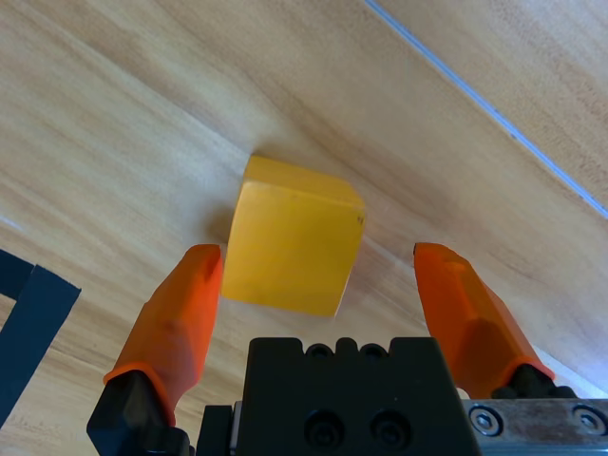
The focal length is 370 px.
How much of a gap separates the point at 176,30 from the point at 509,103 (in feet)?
0.406

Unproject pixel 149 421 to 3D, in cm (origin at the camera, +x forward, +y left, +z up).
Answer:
(8.1, 3.4, -4.1)

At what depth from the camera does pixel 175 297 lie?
4.19 inches

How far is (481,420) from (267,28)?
0.129 meters

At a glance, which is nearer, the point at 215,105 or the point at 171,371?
the point at 171,371

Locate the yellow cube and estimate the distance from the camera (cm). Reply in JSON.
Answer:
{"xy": [294, 249], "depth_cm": 11.4}

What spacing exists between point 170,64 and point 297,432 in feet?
0.399

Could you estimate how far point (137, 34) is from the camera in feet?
0.405

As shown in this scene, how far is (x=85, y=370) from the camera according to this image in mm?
171

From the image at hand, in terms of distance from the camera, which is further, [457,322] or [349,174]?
[349,174]

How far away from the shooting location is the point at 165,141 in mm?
137

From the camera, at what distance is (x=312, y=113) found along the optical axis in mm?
137

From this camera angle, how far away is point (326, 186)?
125 mm

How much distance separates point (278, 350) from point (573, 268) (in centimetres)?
15.6

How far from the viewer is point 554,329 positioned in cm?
18.1

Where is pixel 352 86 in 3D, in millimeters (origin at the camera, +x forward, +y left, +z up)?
(134, -18, 54)

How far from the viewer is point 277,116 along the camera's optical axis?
13.6cm

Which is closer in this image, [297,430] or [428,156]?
[297,430]
